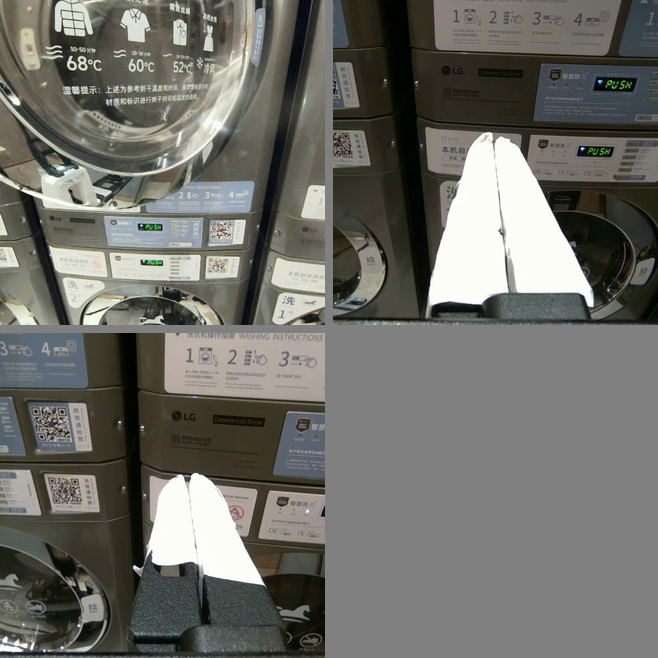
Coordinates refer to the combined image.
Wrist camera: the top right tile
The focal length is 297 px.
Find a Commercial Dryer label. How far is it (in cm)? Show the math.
Pixel: (500, 73)
Edge pixels: (478, 72), (522, 74)
Span in pixels = √((522 − 478)² + (74 − 72)²) = 44 px
Actual span ≈ 7.7 cm
Depth = focal length × actual span ÷ span in pixels = 297 × 7.7 ÷ 44 = 52.0 cm
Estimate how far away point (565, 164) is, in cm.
60.3
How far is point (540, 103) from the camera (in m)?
0.536
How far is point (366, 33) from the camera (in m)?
0.513
